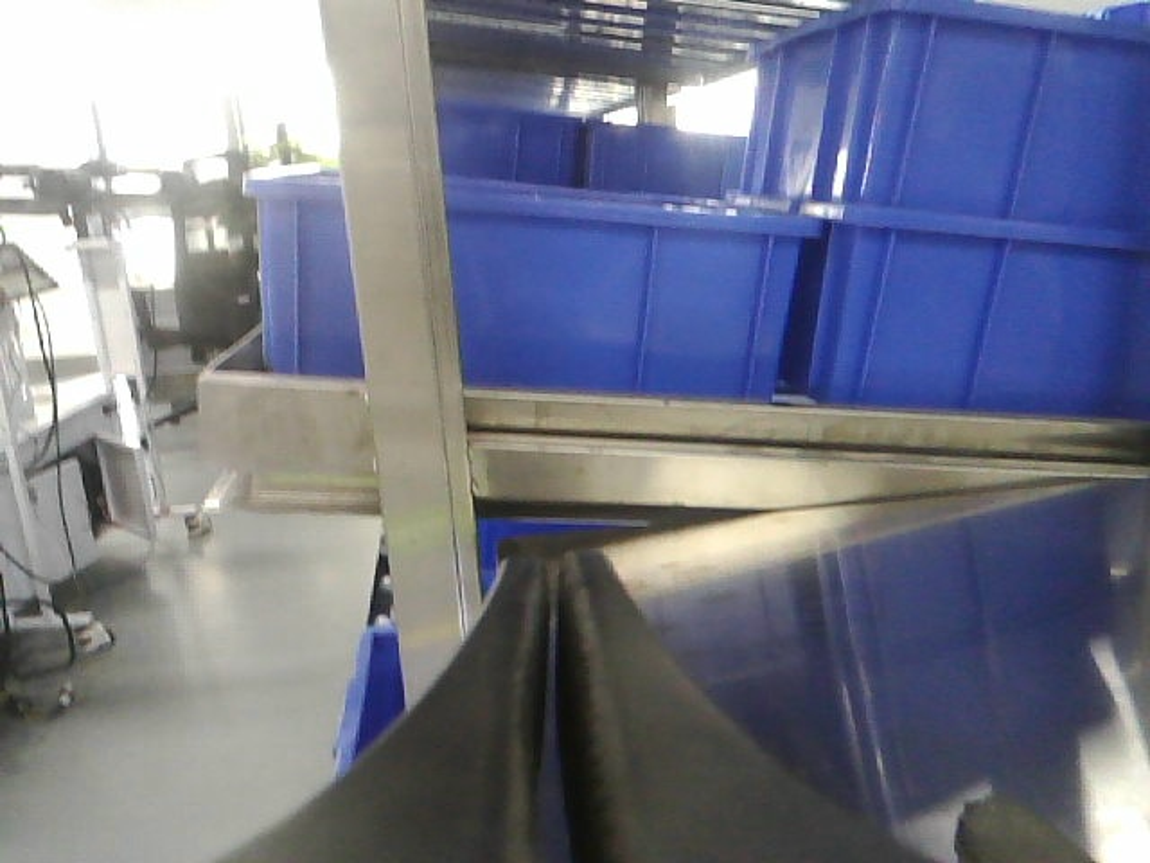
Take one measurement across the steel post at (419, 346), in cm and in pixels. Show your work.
Physical size ≈ 6.3 cm
Opposite edges: (363, 353), (457, 342)
Apparent size = sqrt((457 - 363)^2 + (353 - 342)^2) = 95 px
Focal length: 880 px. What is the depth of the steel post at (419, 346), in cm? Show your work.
Distance = focal length * physical size / apparent size = 880 * 6.3 / 95 = 58.4 cm
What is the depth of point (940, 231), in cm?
70.9
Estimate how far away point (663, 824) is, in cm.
6.2
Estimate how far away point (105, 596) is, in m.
2.46
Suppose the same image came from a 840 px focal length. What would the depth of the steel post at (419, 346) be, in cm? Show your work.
Distance = focal length * physical size / apparent size = 840 * 6.3 / 95 = 55.7 cm
